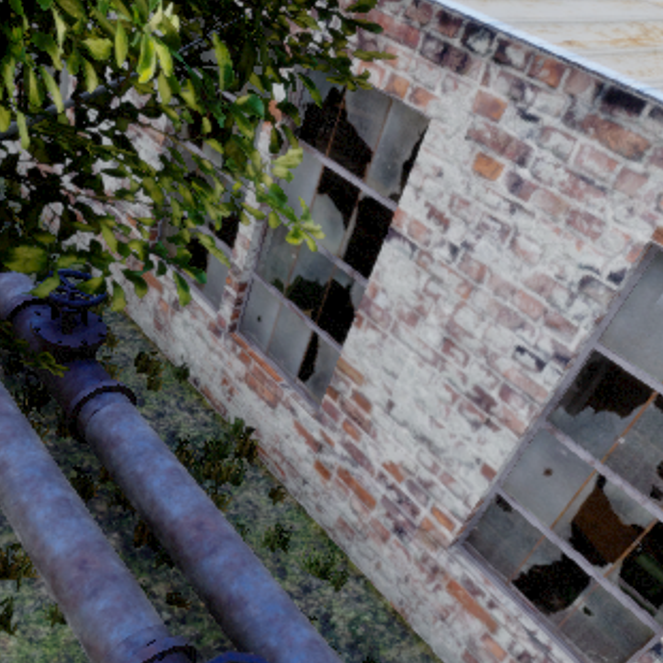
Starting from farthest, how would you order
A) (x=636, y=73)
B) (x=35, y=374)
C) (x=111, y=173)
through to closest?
(x=35, y=374) → (x=636, y=73) → (x=111, y=173)

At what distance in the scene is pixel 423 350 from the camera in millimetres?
6280

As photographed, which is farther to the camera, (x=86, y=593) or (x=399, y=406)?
(x=399, y=406)

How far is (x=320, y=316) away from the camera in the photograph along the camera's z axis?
9204mm

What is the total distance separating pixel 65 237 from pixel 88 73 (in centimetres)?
144

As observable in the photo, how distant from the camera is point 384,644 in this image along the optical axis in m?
6.47

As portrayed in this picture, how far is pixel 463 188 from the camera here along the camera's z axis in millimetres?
5822

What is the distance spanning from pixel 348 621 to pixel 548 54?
5091mm

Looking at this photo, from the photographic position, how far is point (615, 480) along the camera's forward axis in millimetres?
5265

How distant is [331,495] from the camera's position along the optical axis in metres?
7.41

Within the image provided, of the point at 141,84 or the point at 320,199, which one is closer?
the point at 141,84

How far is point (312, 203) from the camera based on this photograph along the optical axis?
1596cm

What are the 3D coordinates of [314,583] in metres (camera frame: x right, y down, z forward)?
(-0.19, 2.68, 6.86)

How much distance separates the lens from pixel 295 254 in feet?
28.7

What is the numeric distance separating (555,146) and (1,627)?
5776mm

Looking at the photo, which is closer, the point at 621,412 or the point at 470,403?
the point at 470,403

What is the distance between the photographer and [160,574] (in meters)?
6.33

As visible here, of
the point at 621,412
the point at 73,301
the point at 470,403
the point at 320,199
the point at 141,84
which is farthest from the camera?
the point at 320,199

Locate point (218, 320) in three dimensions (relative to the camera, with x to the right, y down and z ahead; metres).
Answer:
(-1.42, -0.07, 8.48)

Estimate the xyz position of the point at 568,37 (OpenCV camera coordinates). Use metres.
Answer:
(1.61, -1.97, 5.41)

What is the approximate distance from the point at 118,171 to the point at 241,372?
4.80 m

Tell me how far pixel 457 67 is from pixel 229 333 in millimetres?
3965

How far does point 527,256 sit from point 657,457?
23.8 ft
